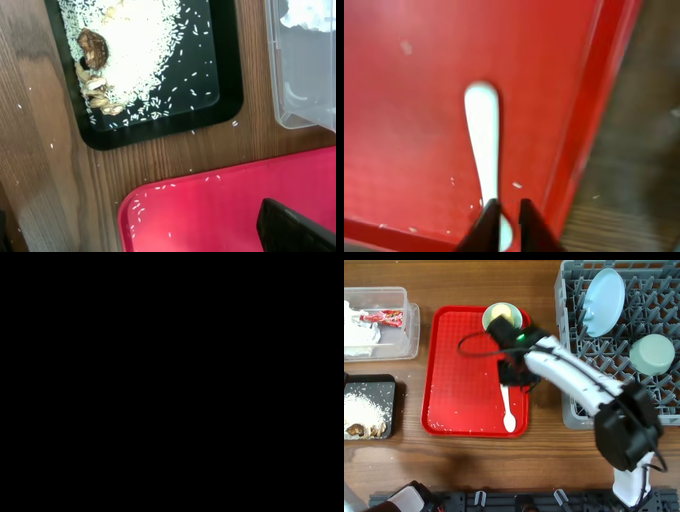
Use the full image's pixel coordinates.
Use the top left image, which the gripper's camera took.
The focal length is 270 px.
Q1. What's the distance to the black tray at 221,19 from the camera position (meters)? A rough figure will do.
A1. That's 0.32 m.

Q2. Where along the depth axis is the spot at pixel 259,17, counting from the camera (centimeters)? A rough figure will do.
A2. Roughly 34 cm from the viewpoint.

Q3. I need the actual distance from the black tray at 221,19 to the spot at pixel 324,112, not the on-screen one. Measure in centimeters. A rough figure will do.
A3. Looks like 16 cm.

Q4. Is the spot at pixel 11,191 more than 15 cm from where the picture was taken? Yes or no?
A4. yes

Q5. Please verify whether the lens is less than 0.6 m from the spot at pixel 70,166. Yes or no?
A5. yes

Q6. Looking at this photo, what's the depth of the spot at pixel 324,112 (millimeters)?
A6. Looks like 323 mm.

